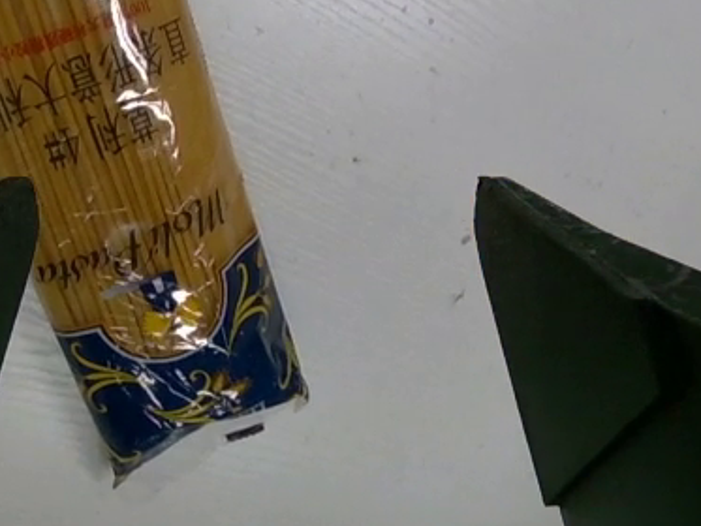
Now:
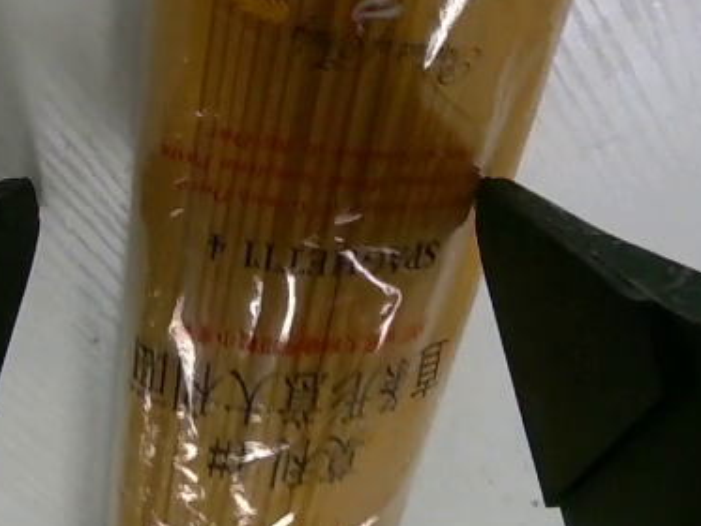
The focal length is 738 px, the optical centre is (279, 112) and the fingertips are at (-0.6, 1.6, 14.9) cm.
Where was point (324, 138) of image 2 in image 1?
out of view
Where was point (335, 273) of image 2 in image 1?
out of view
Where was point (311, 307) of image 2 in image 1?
[48, 5]
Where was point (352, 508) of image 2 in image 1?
[178, 159]
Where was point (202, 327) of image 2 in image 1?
out of view
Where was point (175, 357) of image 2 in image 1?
out of view
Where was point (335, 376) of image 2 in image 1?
[96, 53]
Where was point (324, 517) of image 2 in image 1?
[158, 170]
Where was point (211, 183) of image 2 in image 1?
out of view
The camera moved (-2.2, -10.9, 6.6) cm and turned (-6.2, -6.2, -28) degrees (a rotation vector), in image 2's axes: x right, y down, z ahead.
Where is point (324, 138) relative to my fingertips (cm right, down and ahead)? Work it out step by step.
Same point in image 1: out of view, so can't triangulate
Estimated depth ≈ 12.6 cm
Right of the camera = (x − centre x) × depth ÷ focal length = (324 − 279) × 12.6 ÷ 738 = 0.8 cm
Down from the camera = (y − centre y) × depth ÷ focal length = (138 − 112) × 12.6 ÷ 738 = 0.4 cm
From the fingertips = (right, down, depth) − fingertips = (0.8, 0.4, 12.6) − (-0.6, 1.6, 14.9) = (1.4, -1.2, -2.3) cm
Is that point where the fingertips would close? no
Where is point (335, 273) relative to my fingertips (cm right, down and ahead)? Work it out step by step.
Same point in image 1: out of view, so can't triangulate
Estimated depth ≈ 13.6 cm
Right of the camera = (x − centre x) × depth ÷ focal length = (335 − 279) × 13.6 ÷ 738 = 1.0 cm
Down from the camera = (y − centre y) × depth ÷ focal length = (273 − 112) × 13.6 ÷ 738 = 3.0 cm
From the fingertips = (right, down, depth) − fingertips = (1.0, 3.0, 13.6) − (-0.6, 1.6, 14.9) = (1.6, 1.4, -1.3) cm
Is that point where the fingertips would close? yes
